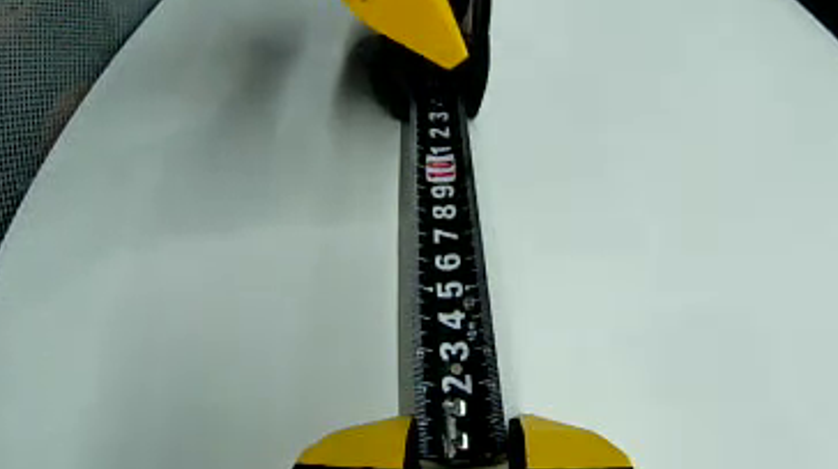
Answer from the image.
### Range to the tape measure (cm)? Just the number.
11.3

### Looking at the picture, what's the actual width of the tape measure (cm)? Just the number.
2.4

